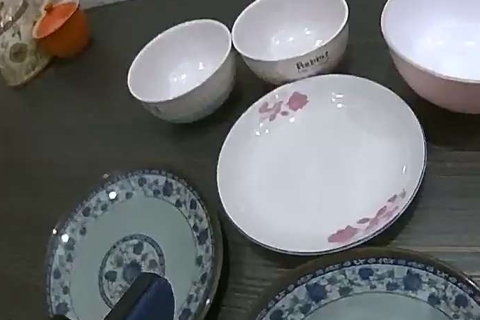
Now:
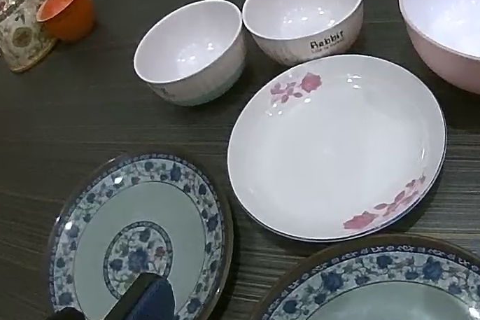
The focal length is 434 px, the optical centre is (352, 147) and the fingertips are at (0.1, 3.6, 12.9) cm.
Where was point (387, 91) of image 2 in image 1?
[370, 109]
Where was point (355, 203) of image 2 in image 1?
[339, 217]
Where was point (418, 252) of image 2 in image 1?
[398, 264]
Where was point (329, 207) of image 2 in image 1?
[314, 222]
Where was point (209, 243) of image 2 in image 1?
[200, 256]
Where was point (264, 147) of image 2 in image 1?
[252, 164]
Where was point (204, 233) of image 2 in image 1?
[195, 246]
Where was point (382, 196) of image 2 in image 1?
[364, 211]
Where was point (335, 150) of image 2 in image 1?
[320, 166]
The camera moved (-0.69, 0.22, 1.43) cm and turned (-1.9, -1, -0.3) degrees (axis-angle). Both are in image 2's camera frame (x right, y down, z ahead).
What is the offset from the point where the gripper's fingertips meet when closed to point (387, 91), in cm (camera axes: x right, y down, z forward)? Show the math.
Match in image 1: (370, 109)
Lens distortion: small
With the camera's turn undone = (370, 109) rotated by (1.9, 1, 0.3) degrees = (378, 95)
Parallax in x = 378 − 387 = -9 px, too small to triangulate
Depth by eye ≈ 34.8 cm
Right of the camera = (x − centre x) × depth ÷ focal length = (387 − 352) × 34.8 ÷ 434 = 2.8 cm
Down from the camera = (y − centre y) × depth ÷ focal length = (91 − 147) × 34.8 ÷ 434 = -4.5 cm
From the fingertips = (right, down, depth) − fingertips = (2.8, -4.5, 34.8) − (0.1, 3.6, 12.9) = (2.7, -8.1, 21.9) cm
Between the fingers? no
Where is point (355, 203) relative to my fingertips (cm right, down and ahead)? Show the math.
Match in image 1: (339, 217)
Lens distortion: small
With the camera's turn undone = (339, 217) rotated by (1.9, 1, 0.3) degrees = (346, 202)
Parallax in x = 346 − 355 = -9 px, too small to triangulate
Depth by eye ≈ 30.9 cm
Right of the camera = (x − centre x) × depth ÷ focal length = (355 − 352) × 30.9 ÷ 434 = 0.2 cm
Down from the camera = (y − centre y) × depth ÷ focal length = (203 − 147) × 30.9 ÷ 434 = 4.0 cm
From the fingertips = (right, down, depth) − fingertips = (0.2, 4.0, 30.9) − (0.1, 3.6, 12.9) = (0.1, 0.4, 18.0) cm
Between the fingers? no
